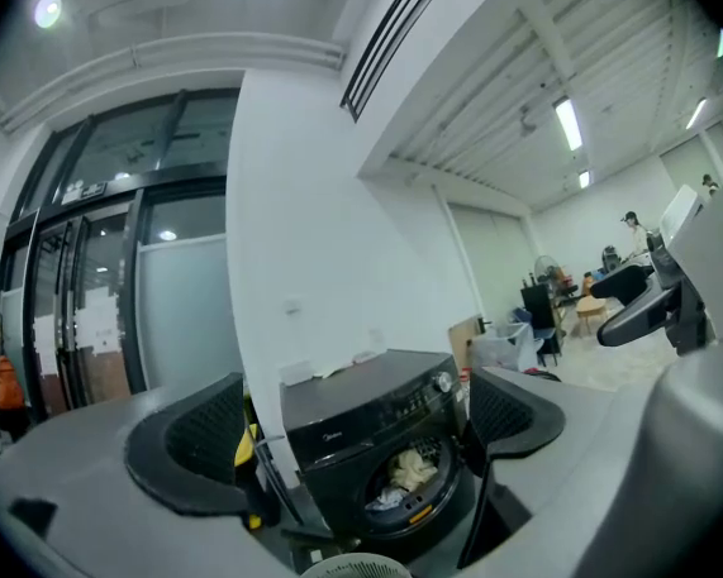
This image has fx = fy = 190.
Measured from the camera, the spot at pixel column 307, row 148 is one hundred fifty-two centimetres away.
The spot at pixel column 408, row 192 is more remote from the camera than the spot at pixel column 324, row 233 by fifty-five centimetres.
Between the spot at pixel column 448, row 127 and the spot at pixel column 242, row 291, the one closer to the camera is the spot at pixel column 242, row 291.
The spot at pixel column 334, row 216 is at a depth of one hundred forty-nine centimetres.
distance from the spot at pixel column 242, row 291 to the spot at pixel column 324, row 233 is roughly seventy-three centimetres
